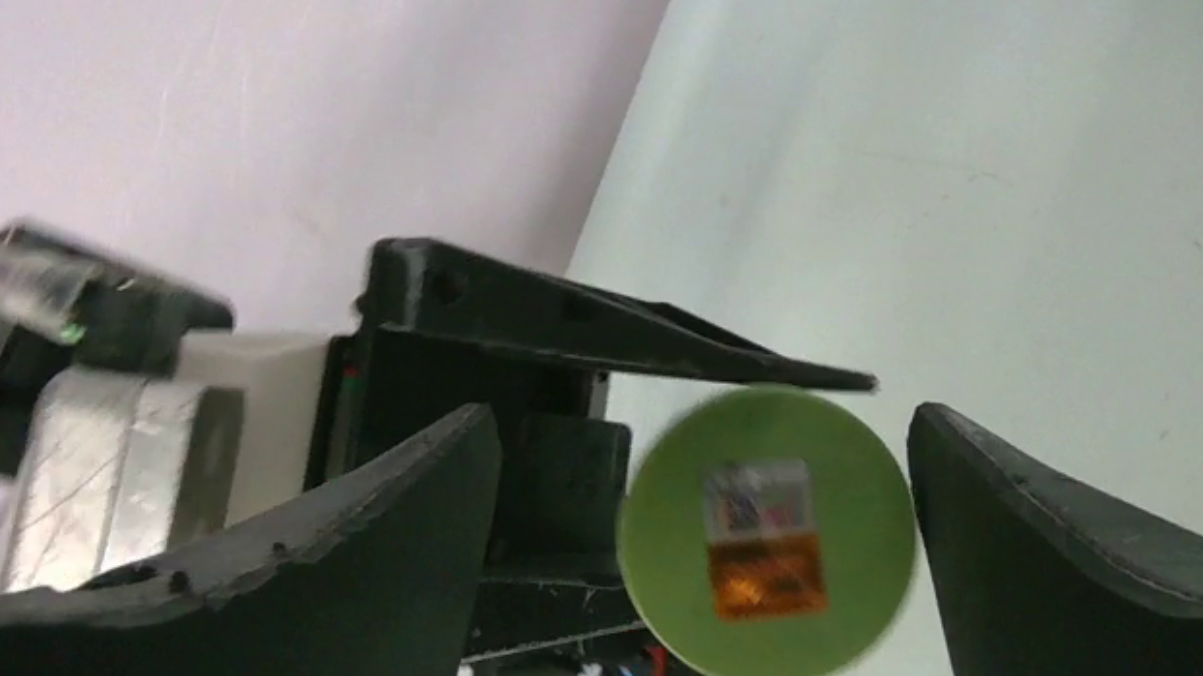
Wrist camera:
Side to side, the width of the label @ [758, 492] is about 1.8 cm.
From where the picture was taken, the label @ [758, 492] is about 13.7 cm away.
